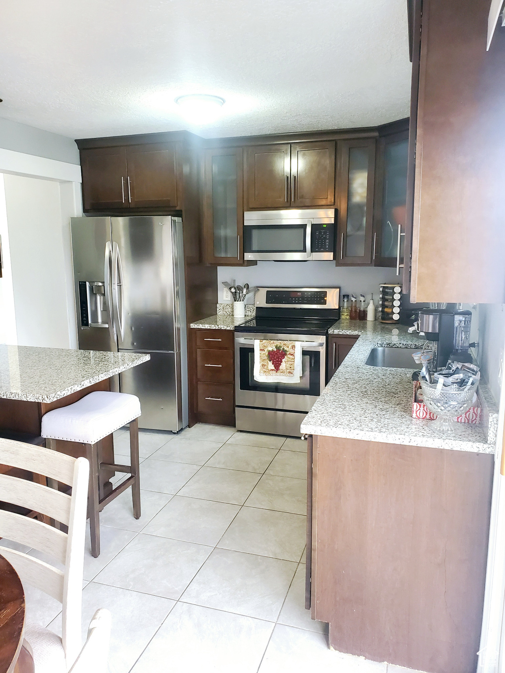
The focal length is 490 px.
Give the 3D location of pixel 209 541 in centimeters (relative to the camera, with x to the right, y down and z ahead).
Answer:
(-22, 104, 249)

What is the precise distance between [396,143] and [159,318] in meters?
2.16

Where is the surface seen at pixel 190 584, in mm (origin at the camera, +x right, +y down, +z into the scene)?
(-274, 1089, 2158)

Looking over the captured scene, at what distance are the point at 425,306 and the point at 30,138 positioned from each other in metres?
3.29

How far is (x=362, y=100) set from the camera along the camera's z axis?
2.97 meters

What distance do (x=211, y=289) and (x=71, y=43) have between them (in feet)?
8.01

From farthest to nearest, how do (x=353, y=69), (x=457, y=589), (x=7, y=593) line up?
(x=353, y=69), (x=457, y=589), (x=7, y=593)

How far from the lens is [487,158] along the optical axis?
1.43m

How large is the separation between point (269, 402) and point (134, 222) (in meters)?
1.72

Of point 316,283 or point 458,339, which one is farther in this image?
point 316,283

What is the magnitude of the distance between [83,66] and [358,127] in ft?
6.60

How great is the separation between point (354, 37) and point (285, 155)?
1.74m

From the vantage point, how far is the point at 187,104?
295 centimetres

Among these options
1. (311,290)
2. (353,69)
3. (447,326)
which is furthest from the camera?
(311,290)

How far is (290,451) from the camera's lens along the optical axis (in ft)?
11.9

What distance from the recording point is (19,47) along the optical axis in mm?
2197

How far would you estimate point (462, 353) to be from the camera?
6.82 ft

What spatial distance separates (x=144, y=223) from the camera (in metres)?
3.69

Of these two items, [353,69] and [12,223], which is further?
[12,223]

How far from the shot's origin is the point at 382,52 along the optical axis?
2258mm

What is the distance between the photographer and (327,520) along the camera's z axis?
173 centimetres

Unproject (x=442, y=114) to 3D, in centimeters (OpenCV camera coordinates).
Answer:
(57, -66, 146)
